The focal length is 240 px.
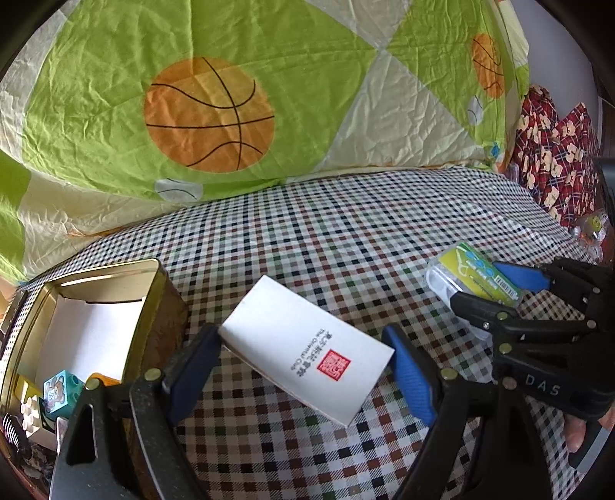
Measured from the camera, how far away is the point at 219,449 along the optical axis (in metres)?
0.098

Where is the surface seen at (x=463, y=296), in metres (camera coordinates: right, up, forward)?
(0.106, -0.022, 0.125)

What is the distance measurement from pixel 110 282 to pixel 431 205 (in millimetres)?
376

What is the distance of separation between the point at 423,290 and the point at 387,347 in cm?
10.8

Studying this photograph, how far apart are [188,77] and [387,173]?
0.321 metres

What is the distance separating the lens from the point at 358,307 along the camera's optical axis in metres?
0.171

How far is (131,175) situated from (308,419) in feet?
1.062

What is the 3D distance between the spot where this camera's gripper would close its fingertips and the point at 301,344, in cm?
3.4

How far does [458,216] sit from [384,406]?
10.15 inches

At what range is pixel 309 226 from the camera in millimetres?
253

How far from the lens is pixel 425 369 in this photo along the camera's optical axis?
0.236 ft

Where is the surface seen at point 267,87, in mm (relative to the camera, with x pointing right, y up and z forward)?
(-39, 203, 215)

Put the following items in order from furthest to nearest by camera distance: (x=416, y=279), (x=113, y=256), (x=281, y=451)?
1. (x=113, y=256)
2. (x=416, y=279)
3. (x=281, y=451)

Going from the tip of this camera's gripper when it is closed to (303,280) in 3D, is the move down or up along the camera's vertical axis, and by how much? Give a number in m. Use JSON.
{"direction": "up", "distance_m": 0.020}

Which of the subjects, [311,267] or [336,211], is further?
[336,211]

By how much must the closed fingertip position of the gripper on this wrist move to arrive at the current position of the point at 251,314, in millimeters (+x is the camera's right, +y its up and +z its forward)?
(-23, 10, -22)

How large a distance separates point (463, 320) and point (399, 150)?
292mm

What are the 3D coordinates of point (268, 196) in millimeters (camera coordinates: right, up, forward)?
(-43, 91, 310)

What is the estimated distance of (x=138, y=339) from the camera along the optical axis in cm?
10.2

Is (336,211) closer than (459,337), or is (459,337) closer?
(459,337)

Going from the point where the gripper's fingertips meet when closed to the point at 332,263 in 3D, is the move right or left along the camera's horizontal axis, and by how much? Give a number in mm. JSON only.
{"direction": "right", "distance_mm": 29}

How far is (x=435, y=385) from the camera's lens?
0.207 feet

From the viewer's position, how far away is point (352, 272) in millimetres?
198

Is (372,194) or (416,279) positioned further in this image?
(372,194)

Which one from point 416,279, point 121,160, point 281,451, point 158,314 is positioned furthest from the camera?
point 121,160

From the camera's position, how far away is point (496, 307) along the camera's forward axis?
99mm

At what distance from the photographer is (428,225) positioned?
243 millimetres
